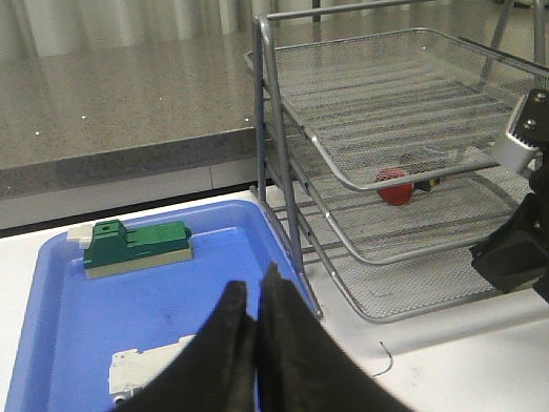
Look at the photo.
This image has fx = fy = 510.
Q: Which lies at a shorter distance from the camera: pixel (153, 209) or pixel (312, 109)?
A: Pixel (312, 109)
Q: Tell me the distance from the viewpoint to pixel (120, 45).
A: ~119.9 cm
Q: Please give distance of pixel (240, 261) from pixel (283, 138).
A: ~16.6 cm
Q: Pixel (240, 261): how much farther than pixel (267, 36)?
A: ~10.3 cm
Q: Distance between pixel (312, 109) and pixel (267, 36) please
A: ~11.1 cm
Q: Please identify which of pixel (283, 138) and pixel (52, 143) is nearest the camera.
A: Pixel (283, 138)
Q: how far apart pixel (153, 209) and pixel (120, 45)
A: ~64.1 cm
